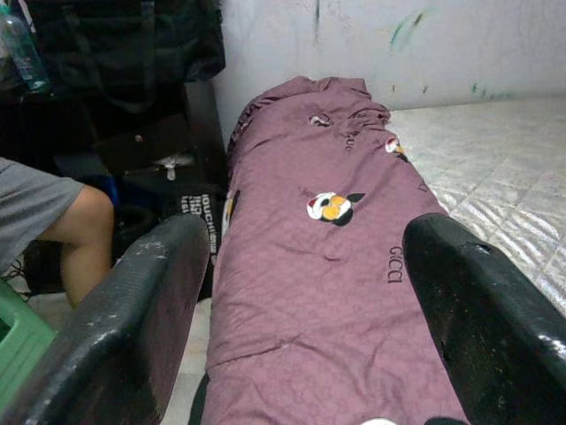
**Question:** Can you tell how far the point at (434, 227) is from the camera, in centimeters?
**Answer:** 8.9

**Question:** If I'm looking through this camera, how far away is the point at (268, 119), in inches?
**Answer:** 44.5

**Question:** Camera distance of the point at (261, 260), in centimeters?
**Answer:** 64.7

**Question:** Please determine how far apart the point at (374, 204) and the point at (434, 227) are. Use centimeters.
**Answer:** 67.7

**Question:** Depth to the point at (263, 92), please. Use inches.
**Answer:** 49.9

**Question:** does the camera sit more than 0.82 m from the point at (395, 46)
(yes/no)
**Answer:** Yes

